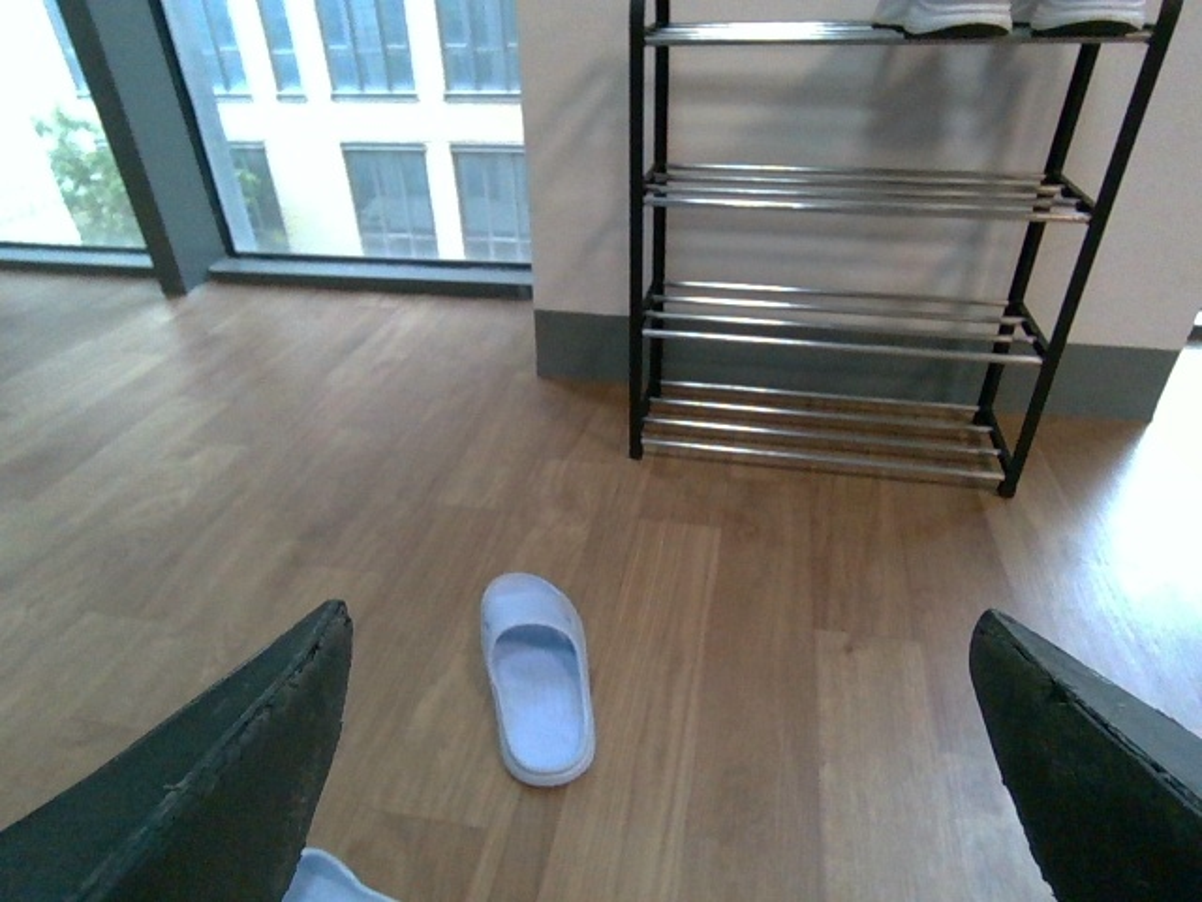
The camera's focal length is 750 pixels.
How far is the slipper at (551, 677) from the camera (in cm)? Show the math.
Actual span: about 9.4 cm
Opposite edges: (491, 685), (586, 673)
Span in pixels = sqrt((586 - 491)^2 + (685 - 673)^2) = 96 px
Distance from the camera = focal length * actual span / span in pixels = 750 * 9.4 / 96 = 73.4 cm
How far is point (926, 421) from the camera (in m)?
1.18
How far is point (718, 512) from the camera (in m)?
0.99
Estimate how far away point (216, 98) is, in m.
1.69
